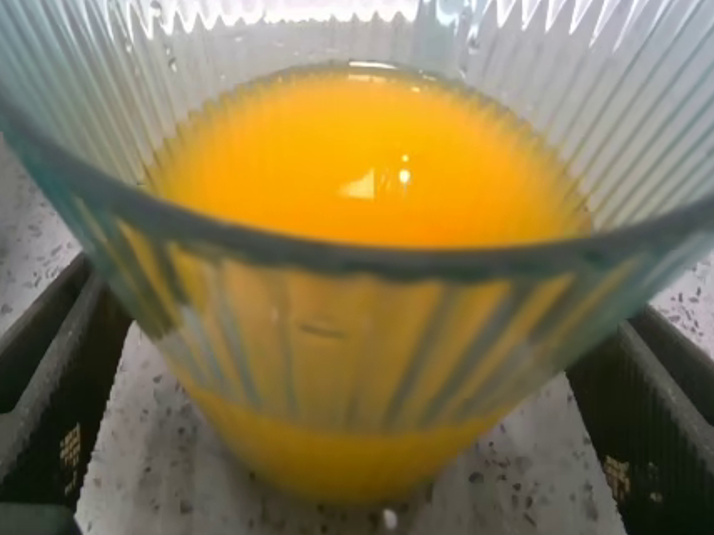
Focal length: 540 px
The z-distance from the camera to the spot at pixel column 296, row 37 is 12 cm.
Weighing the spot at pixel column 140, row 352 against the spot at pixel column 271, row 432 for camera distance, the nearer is the spot at pixel column 271, row 432.
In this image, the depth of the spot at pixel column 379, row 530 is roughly 12 cm.
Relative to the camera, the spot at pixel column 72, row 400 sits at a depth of 8 cm.
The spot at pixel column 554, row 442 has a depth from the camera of 14 cm.
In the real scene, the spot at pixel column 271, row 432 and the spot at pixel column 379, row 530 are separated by 6 cm, point to point.
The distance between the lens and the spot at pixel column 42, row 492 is 7 cm.
